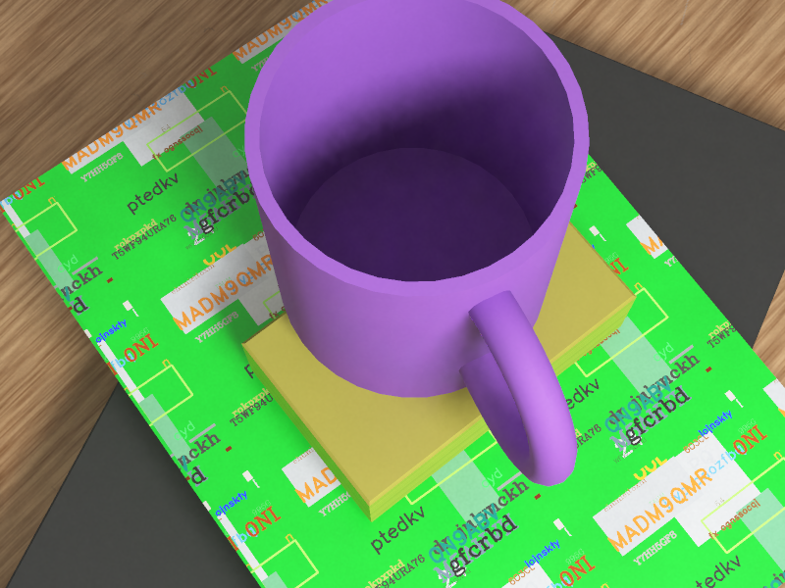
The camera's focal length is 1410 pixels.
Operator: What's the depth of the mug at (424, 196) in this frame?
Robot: Roughly 36.7 centimeters
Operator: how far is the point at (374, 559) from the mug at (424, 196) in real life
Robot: Roughly 9.6 centimeters
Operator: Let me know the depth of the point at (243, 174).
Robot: Roughly 40.4 centimeters
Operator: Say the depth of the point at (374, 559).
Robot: Roughly 37.1 centimeters
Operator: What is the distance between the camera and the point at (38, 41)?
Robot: Roughly 47.9 centimeters
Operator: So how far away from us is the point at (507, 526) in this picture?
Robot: Roughly 37.3 centimeters
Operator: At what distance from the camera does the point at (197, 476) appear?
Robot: Roughly 37.8 centimeters
